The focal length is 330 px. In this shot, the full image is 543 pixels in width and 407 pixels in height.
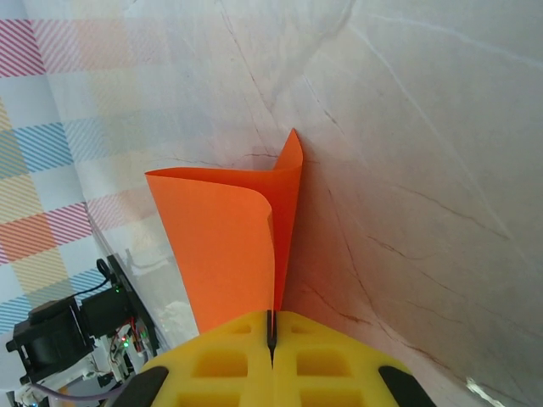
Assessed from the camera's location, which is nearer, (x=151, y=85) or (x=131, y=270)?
(x=151, y=85)

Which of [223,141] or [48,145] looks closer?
[223,141]

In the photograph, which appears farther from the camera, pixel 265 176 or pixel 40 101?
pixel 40 101

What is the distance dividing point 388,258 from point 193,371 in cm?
5.3

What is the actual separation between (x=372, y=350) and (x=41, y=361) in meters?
0.488

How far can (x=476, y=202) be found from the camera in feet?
0.207

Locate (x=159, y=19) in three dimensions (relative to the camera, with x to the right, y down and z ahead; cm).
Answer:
(-4.8, -8.3, 14.8)

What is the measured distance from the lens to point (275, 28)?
0.092 meters

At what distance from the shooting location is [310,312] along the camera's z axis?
122mm

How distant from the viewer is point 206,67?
5.04 inches

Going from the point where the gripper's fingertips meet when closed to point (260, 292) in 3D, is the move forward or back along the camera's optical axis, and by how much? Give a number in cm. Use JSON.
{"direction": "forward", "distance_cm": 2.4}

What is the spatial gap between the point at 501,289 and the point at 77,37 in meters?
0.350

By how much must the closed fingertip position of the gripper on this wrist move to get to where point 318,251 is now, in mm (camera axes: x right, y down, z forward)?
(15, -20, 14)

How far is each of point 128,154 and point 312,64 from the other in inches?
8.72

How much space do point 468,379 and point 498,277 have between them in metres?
0.029

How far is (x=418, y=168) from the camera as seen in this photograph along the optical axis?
70 millimetres

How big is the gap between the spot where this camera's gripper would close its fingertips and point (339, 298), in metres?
0.026

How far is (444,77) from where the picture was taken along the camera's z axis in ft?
0.200

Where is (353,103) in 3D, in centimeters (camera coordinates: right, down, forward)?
(2.0, -2.4, 7.9)

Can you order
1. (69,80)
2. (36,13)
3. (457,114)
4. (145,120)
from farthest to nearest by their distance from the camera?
(36,13), (69,80), (145,120), (457,114)

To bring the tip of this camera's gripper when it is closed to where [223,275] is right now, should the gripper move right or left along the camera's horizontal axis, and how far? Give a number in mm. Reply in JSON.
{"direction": "left", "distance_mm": 19}

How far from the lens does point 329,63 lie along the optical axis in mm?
81

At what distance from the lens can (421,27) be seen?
0.201ft

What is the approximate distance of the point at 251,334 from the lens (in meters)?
0.076

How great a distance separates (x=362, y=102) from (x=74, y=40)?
327 mm

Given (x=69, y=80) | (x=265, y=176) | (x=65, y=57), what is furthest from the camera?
(x=69, y=80)

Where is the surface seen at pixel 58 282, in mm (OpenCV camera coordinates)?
(-475, 177, 750)
